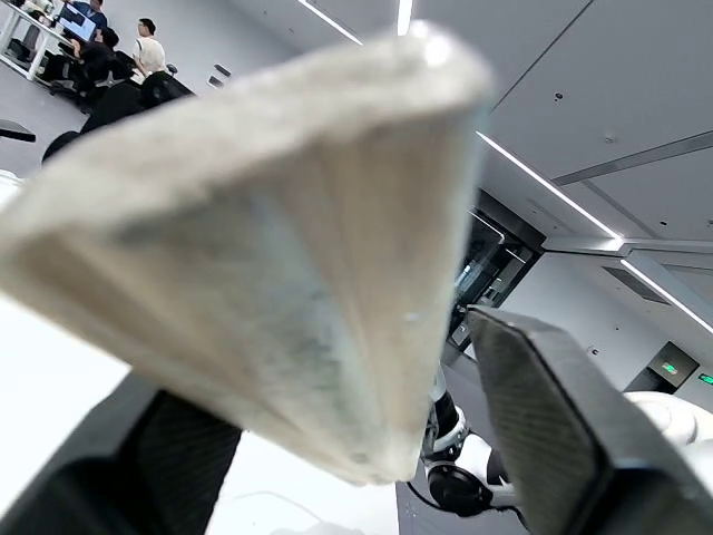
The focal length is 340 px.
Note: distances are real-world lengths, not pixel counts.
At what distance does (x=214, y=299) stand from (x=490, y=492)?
1.414 feet

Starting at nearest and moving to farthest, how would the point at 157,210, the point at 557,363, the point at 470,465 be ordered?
the point at 157,210
the point at 557,363
the point at 470,465

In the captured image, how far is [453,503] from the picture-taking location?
1.240 feet

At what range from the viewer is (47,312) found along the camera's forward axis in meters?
0.042

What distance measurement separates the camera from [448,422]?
389 mm

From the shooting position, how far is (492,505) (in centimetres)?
37.9

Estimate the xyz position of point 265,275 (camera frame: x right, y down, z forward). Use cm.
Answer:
(-1.2, -0.2, 4.2)

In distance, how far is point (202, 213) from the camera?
0.120 feet

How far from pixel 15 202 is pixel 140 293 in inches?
0.76

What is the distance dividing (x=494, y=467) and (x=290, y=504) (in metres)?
0.232

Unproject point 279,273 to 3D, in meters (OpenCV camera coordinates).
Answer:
(-0.011, -0.002, 0.042)

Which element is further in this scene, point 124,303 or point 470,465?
point 470,465

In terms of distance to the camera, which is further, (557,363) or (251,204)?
(557,363)

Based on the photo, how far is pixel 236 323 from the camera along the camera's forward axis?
4.7 centimetres

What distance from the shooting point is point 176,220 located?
0.119 ft

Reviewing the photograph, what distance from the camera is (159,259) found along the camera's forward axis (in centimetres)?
3.8

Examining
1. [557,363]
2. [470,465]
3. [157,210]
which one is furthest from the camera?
[470,465]

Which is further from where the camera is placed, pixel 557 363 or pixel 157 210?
pixel 557 363

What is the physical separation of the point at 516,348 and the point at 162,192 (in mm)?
66

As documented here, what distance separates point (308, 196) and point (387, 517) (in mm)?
510

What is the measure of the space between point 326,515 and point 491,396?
0.389 m

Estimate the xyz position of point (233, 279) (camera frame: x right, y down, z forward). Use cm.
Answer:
(-1.6, -0.1, 4.1)

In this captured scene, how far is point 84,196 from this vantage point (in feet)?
0.121
